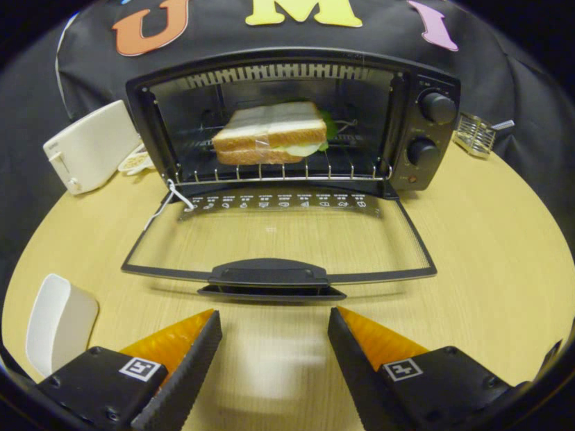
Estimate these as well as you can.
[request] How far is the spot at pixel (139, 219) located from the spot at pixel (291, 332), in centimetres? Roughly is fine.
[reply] 24cm
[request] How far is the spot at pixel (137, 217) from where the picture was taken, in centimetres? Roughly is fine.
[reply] 25cm
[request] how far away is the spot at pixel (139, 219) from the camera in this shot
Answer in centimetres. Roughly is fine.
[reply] 25cm
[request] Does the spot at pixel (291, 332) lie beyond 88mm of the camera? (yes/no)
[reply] yes
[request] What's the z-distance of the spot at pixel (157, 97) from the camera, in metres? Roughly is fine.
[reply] 0.17m
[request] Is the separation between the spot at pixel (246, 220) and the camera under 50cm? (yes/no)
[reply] yes
